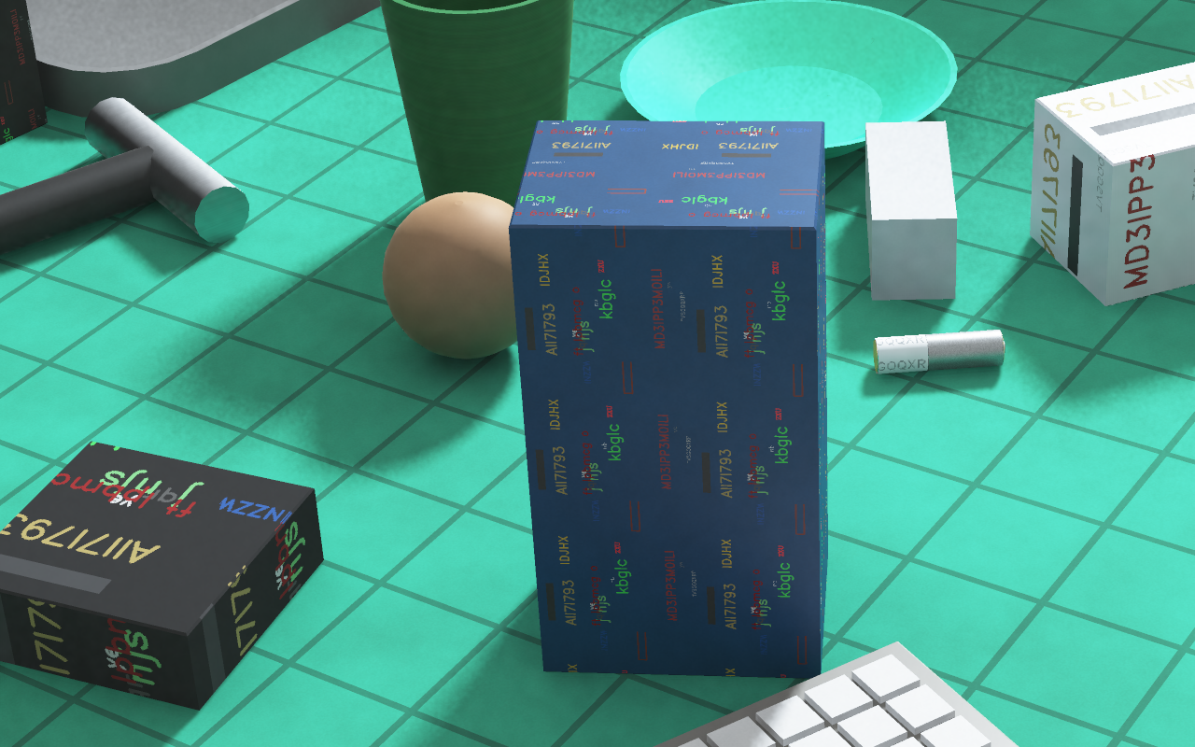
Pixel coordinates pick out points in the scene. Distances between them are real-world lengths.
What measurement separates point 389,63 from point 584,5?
0.363 ft

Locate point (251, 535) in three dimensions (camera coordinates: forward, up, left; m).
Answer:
(0.971, -0.057, 0.121)

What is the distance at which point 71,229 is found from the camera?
1.222 m

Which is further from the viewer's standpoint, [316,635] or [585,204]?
[316,635]

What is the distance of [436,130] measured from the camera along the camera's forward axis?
3.857ft

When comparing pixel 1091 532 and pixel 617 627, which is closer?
pixel 617 627

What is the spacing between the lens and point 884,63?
1.304 m

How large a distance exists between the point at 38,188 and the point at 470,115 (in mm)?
198

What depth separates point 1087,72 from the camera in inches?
51.52

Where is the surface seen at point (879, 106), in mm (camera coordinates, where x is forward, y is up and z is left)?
(1281, 123, -130)

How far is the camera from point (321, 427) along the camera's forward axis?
108.7 cm

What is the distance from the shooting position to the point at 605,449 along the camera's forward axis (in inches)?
35.34

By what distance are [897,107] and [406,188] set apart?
228 millimetres

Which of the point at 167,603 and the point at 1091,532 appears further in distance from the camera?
the point at 1091,532

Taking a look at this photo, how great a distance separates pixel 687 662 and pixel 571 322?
0.139 m

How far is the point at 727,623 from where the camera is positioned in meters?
0.931

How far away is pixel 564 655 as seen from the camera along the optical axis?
94.6cm
